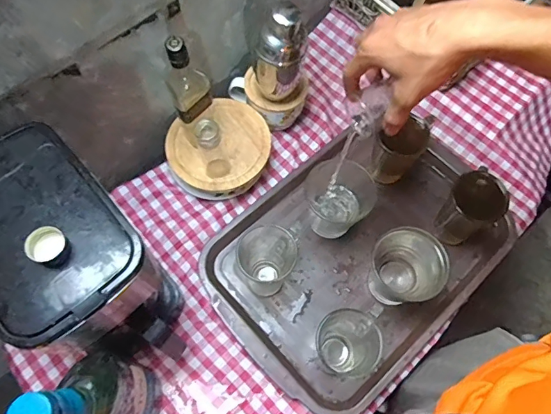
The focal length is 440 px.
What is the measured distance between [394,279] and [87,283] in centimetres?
40.0

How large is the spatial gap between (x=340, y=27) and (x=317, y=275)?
439 mm

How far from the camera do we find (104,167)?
64.3 centimetres

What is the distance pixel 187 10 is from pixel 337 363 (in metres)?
0.49

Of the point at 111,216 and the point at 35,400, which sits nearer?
the point at 35,400

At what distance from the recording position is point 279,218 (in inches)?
26.07

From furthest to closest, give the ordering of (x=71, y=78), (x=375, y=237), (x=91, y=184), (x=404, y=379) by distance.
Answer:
(x=375, y=237), (x=404, y=379), (x=71, y=78), (x=91, y=184)

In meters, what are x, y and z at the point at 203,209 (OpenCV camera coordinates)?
(-0.108, 0.003, 0.653)

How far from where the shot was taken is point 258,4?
0.64 m

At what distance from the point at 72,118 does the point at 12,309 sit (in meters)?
0.27

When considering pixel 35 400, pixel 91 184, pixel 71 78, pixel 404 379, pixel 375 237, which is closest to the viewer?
pixel 35 400

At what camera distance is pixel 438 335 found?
23.57 inches

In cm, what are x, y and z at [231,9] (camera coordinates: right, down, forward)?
(-6.2, -27.4, 61.2)

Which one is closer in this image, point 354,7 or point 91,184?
point 91,184

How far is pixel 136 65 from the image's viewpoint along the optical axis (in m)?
0.55

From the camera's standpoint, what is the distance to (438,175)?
2.283 ft

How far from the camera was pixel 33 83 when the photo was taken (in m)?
0.47

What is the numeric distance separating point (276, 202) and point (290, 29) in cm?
25.6

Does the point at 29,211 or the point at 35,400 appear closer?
the point at 35,400

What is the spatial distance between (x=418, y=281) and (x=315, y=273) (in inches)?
5.54

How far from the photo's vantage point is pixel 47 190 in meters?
0.40

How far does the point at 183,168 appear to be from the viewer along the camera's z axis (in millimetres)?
635

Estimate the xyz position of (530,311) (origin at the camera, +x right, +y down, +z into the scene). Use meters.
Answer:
(0.748, 0.307, 1.289)
